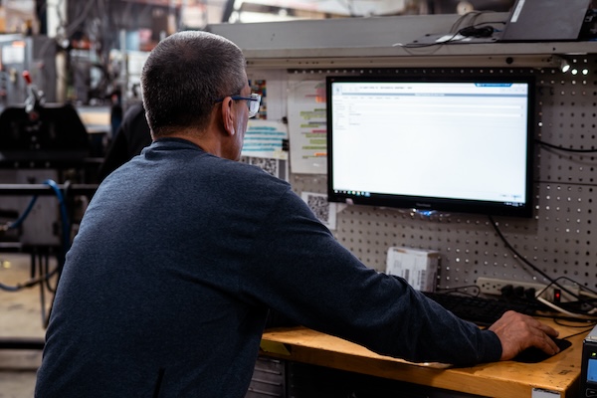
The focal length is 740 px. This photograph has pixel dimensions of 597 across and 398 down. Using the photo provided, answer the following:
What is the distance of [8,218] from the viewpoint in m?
4.61

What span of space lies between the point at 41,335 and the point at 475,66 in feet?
10.0

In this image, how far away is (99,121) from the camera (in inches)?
239

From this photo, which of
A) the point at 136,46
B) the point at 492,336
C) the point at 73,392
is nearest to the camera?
the point at 73,392

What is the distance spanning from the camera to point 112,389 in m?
1.24

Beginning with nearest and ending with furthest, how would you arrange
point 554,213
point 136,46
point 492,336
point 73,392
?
1. point 73,392
2. point 492,336
3. point 554,213
4. point 136,46

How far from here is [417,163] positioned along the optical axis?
6.50ft

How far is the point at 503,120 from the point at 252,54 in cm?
72

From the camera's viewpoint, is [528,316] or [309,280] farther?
[528,316]

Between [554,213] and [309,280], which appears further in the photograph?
[554,213]

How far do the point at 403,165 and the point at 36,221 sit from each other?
2.83 meters

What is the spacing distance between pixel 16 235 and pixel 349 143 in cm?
439

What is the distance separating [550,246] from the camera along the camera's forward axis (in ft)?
6.30

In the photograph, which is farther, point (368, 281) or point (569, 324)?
point (569, 324)

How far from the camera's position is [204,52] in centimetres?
138

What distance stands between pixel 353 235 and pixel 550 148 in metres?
0.62

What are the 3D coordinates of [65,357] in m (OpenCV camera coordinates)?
(-0.40, 0.27, 1.28)

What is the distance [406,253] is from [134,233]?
0.98 m

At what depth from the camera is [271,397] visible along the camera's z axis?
187cm

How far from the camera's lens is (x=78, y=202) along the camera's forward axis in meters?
4.22

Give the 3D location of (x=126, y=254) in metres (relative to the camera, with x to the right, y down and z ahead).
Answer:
(-0.29, 0.09, 1.27)

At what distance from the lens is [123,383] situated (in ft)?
4.06

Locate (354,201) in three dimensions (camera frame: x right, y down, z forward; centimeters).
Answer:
(16, 1, 211)
